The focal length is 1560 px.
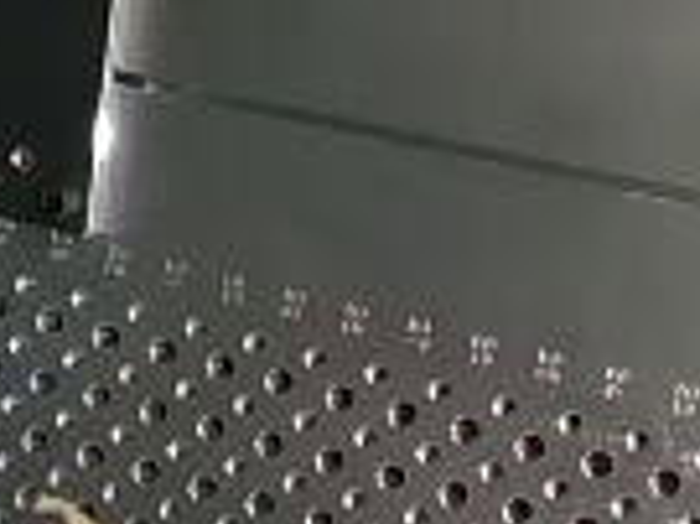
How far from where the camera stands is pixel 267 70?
1.511 ft

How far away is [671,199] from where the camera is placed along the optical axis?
0.425 meters

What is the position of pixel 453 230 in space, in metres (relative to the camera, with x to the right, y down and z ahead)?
(0.030, -0.009, 0.447)

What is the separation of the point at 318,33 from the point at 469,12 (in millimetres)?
45

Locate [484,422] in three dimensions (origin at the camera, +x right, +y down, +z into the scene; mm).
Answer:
(39, 47, 450)

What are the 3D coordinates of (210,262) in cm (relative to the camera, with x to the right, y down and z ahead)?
(-4.2, 0.0, 47.5)

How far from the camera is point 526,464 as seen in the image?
447mm

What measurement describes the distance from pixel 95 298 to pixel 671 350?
0.589 feet

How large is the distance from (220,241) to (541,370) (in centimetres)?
10.5

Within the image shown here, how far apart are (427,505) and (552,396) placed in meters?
0.052

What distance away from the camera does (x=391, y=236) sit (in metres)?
0.454

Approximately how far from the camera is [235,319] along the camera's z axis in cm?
47.4

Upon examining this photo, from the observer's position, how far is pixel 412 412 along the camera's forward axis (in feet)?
1.520

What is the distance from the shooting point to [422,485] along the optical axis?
46.0 cm

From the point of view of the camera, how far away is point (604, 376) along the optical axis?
0.437m

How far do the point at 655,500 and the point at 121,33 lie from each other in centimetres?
20.9

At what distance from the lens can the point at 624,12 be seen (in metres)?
0.422

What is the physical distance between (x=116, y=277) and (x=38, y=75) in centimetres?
6.5
